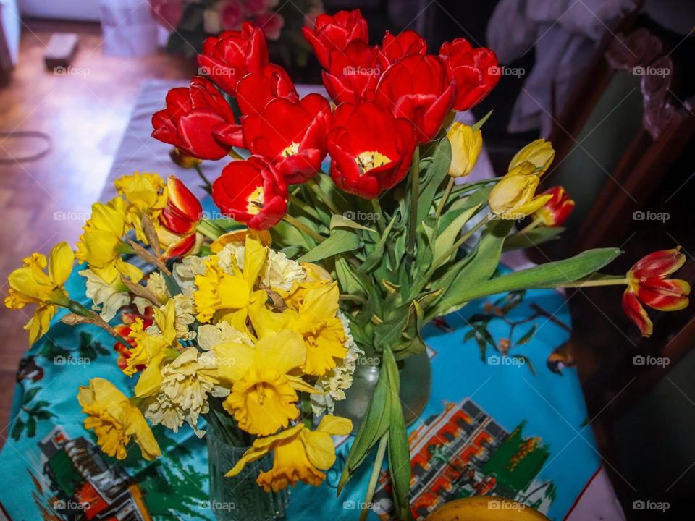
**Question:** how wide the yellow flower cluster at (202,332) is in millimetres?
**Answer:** 223 millimetres

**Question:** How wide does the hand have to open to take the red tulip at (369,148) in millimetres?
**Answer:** 62 millimetres

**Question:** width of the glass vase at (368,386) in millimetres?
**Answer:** 86 millimetres

